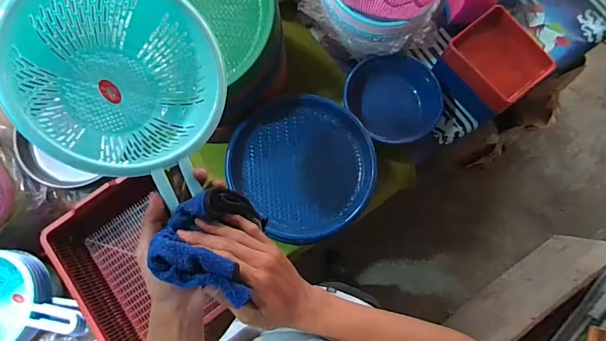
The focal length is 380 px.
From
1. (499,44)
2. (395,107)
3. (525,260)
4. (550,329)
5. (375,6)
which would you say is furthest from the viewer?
(525,260)

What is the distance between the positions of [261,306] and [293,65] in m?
0.899

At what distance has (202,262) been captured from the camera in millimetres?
375

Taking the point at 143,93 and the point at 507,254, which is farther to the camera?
the point at 507,254

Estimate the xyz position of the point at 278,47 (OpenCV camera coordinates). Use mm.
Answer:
(-59, -289, 884)

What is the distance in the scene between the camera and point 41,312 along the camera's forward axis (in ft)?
2.755

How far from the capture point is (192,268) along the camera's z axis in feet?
1.223

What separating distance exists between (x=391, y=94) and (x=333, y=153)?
0.288 metres

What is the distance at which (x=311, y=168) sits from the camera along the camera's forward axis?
943 millimetres

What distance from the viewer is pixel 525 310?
1.344m

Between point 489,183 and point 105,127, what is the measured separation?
60.81 inches

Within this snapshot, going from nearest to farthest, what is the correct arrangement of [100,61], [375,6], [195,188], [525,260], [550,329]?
[195,188]
[100,61]
[375,6]
[550,329]
[525,260]

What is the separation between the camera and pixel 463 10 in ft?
3.507

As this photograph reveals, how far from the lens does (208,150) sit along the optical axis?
1065 millimetres

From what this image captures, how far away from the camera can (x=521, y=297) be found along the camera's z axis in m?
1.417

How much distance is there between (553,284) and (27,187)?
1.749 m

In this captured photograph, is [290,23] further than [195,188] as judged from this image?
Yes

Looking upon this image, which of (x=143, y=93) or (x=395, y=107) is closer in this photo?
(x=143, y=93)

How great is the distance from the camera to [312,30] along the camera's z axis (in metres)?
1.147

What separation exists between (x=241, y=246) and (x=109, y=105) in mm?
257

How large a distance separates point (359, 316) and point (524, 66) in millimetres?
819

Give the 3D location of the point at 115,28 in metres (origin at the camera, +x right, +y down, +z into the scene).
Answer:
(-0.241, -0.183, 0.484)

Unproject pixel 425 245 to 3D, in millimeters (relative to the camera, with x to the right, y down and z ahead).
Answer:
(529, 324, 1629)
